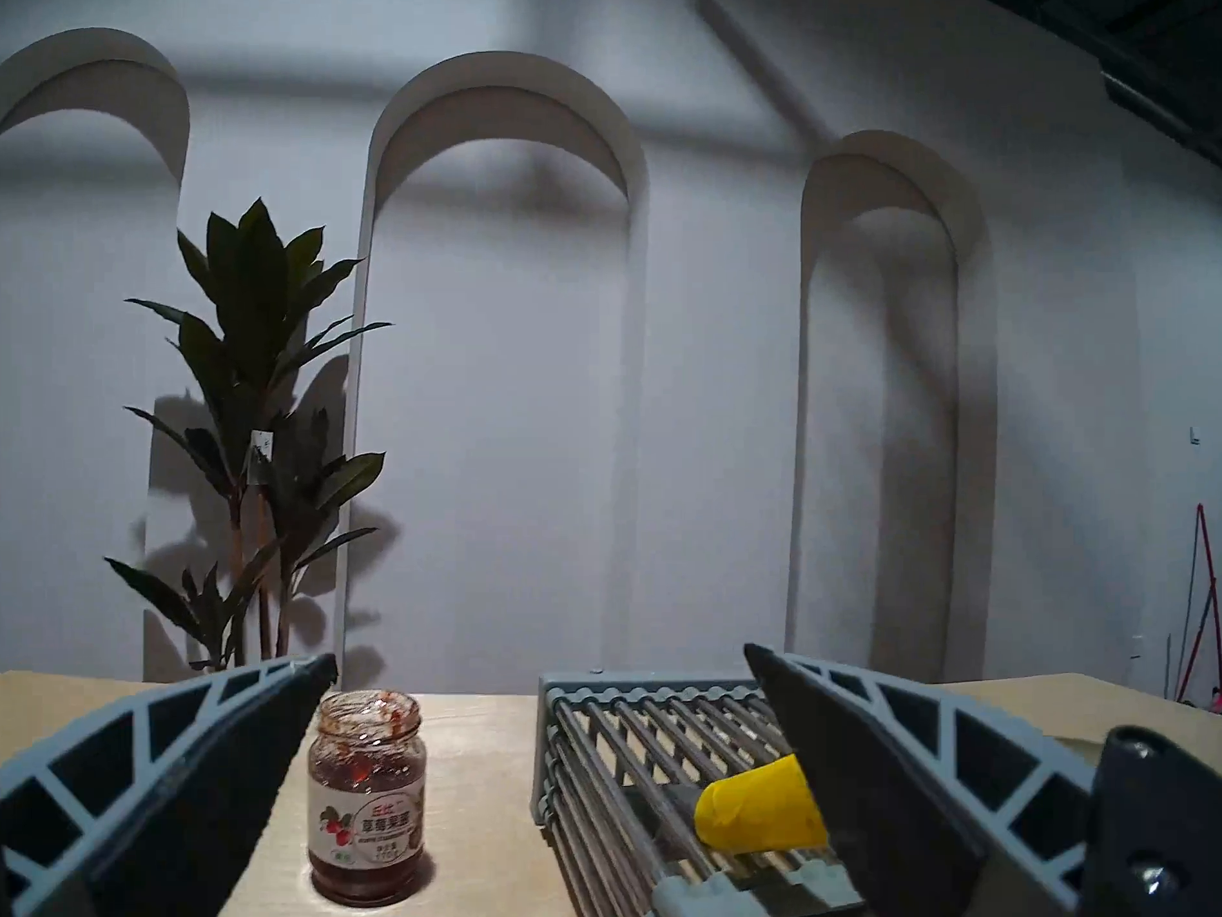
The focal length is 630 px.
1. So how long's the jam jar in mm? No need to be exact. Reply in plain English.
The actual length of the jam jar is close to 101 mm.
2. Any idea how wide the jam jar is in mm? No need to be exact. Reply in plain English.
A gripper closing on the jam jar needs an opening of about 53 mm.
